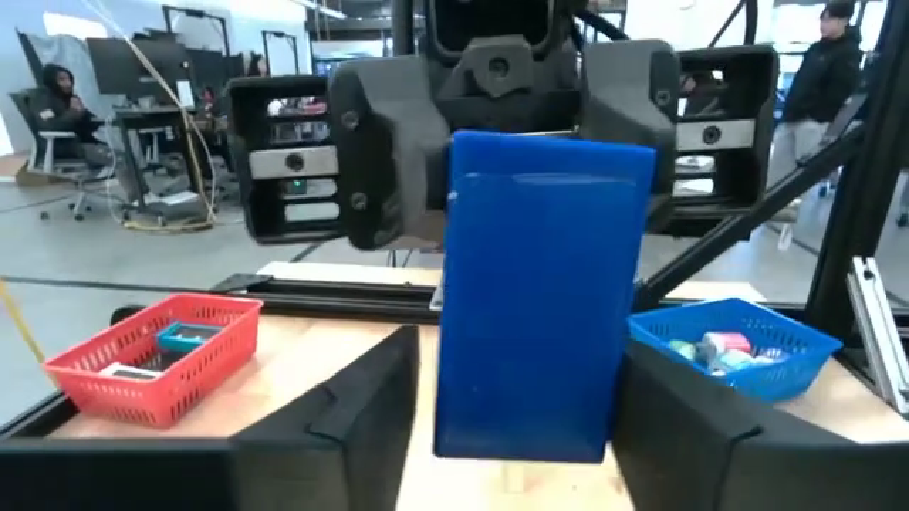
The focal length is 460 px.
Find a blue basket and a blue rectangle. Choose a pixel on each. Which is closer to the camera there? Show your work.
Blue basket: at (774, 382), depth: about 38.6 cm
Blue rectangle: at (550, 193), depth: about 7.7 cm
Comparison: 7.7 < 38.6
Closer: blue rectangle
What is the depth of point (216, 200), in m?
4.030
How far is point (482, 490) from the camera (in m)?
0.322
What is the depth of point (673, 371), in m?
0.079
